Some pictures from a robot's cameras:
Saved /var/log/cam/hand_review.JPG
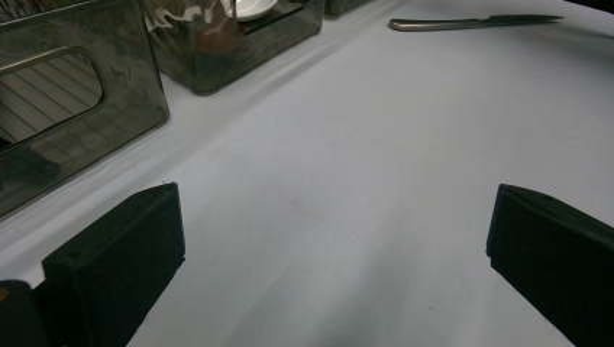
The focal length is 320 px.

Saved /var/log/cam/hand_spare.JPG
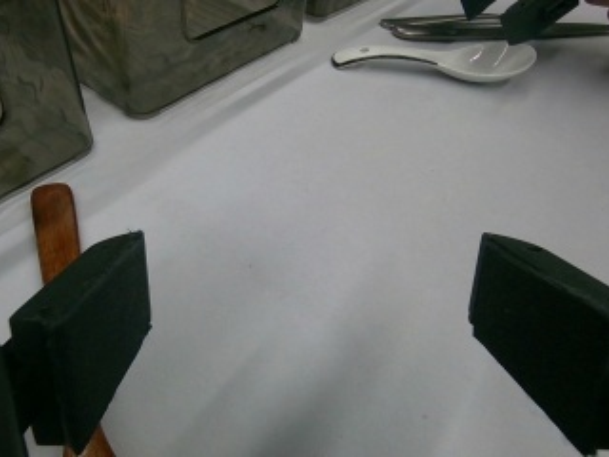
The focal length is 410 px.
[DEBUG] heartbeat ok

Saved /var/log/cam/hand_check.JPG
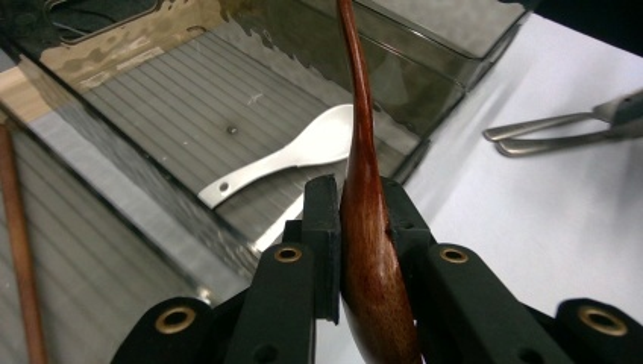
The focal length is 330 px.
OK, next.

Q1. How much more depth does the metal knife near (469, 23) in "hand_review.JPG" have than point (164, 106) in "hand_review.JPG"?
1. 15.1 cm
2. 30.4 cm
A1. 1

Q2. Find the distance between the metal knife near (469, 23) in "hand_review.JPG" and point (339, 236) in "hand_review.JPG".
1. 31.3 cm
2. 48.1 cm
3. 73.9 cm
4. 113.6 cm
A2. 1

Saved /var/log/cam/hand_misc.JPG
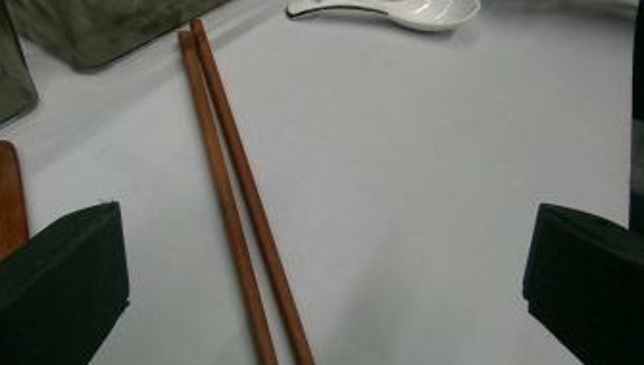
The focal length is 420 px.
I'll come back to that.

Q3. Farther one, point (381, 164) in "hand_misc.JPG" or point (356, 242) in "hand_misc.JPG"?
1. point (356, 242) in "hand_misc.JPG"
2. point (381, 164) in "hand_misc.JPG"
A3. 2

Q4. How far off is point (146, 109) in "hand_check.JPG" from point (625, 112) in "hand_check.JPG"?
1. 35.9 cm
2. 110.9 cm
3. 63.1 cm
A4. 1

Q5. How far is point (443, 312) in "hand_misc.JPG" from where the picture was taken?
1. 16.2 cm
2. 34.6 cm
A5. 1

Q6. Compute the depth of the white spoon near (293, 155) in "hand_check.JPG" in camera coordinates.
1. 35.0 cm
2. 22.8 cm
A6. 2

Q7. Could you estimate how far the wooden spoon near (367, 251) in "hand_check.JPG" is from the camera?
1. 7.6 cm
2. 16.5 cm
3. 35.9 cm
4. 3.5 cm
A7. 1

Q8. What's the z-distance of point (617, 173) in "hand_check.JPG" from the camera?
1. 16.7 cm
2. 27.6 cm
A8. 2

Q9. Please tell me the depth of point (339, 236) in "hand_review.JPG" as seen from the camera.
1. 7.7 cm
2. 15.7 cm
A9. 2

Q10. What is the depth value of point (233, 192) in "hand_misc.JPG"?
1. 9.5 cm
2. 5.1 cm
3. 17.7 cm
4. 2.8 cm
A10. 3

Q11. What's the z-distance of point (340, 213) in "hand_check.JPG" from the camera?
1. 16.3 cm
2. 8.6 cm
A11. 2

